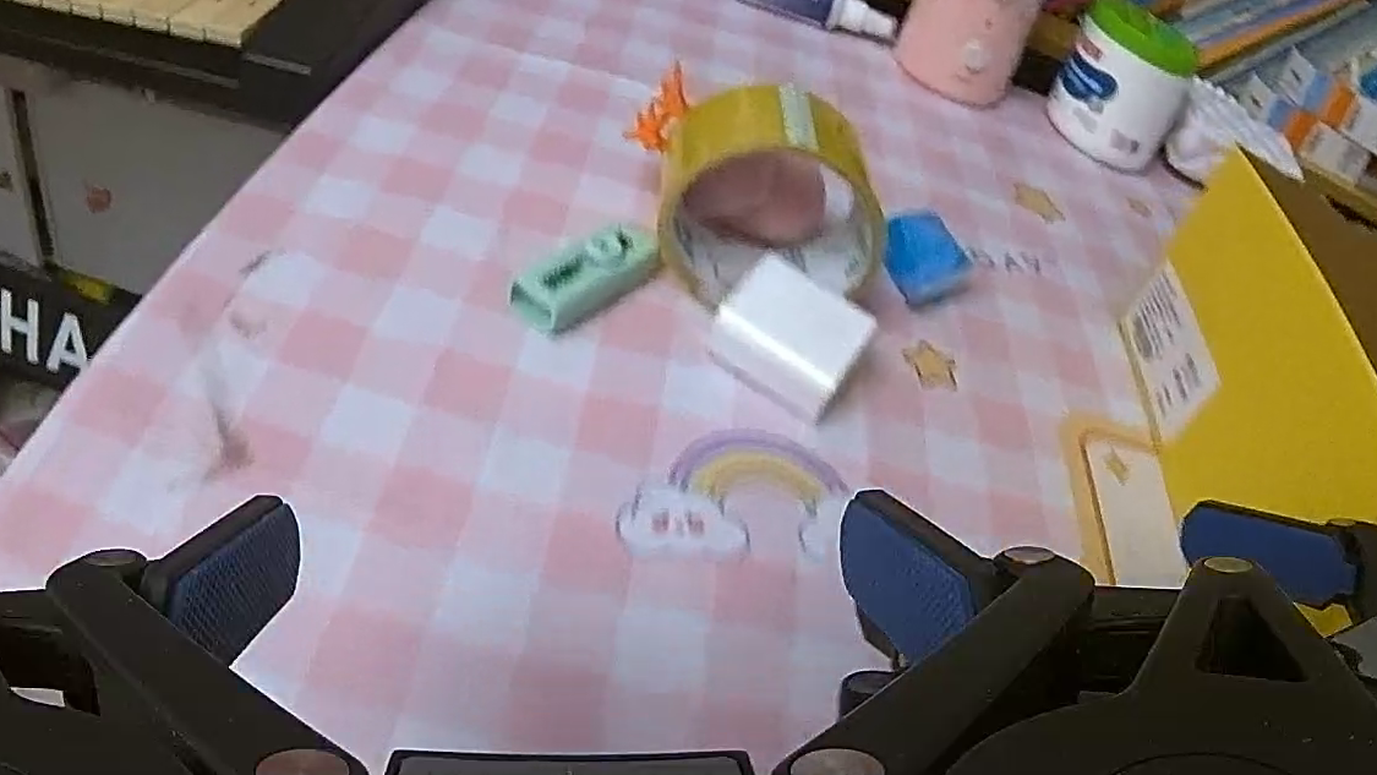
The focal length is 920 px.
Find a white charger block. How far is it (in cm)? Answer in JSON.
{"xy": [791, 351], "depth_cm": 31.8}
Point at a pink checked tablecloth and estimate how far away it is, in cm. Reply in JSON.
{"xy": [373, 419], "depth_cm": 29.1}
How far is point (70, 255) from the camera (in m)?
1.129
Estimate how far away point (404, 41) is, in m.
0.483
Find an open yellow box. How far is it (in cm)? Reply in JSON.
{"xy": [1305, 394], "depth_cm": 26.1}
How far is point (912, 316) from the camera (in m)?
0.390
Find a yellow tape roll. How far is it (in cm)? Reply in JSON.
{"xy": [766, 197], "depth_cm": 37.7}
